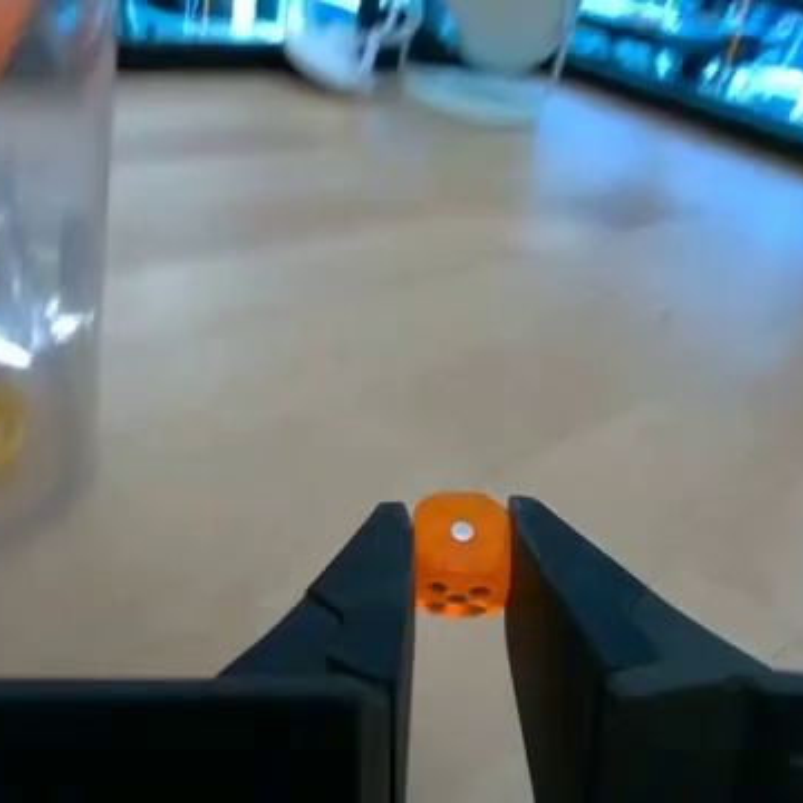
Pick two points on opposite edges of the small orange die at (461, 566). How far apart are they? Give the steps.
Real size ≈ 1.8 cm
Edges: (461, 491), (461, 616)
Apparent size = 616 - 491 = 125 px
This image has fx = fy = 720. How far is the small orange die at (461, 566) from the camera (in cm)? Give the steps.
Depth = focal length × real size / apparent size = 720 × 1.8 / 125 = 10.4 cm
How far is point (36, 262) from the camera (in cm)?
23.1
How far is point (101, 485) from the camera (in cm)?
16.6
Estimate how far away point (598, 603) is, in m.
0.073
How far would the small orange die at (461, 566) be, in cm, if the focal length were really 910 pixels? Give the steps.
Depth = focal length × real size / apparent size = 910 × 1.8 / 125 = 13.1 cm
